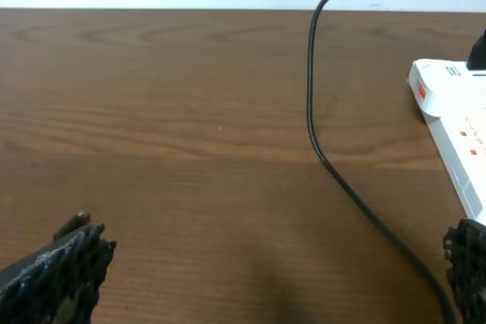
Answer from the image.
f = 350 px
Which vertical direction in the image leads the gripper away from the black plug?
down
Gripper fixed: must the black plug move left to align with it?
Yep
